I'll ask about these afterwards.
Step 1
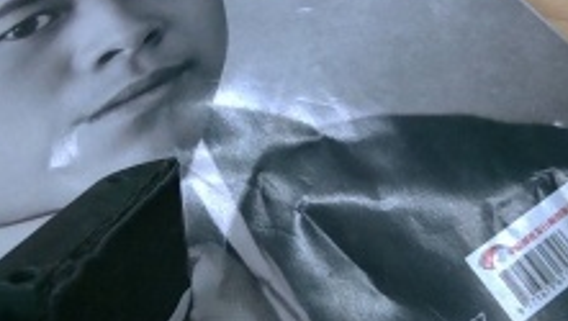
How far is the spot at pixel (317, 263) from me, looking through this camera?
106 millimetres
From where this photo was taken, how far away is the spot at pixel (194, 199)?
108 millimetres
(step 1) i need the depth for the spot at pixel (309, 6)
136 millimetres
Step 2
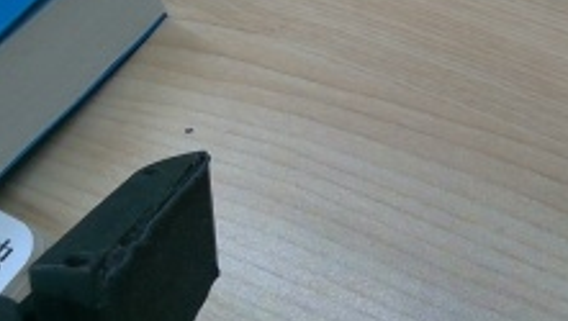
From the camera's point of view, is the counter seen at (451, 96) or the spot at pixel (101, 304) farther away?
the counter seen at (451, 96)
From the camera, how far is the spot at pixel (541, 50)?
182 millimetres
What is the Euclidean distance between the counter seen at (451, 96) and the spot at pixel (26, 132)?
129 millimetres
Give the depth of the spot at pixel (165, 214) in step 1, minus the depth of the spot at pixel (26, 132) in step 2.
-90 millimetres
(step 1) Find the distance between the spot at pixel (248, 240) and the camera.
106 millimetres
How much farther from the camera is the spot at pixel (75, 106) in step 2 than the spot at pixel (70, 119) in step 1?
63 millimetres
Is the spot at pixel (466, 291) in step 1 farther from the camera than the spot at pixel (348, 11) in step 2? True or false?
false
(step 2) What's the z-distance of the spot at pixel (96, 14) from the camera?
183 millimetres
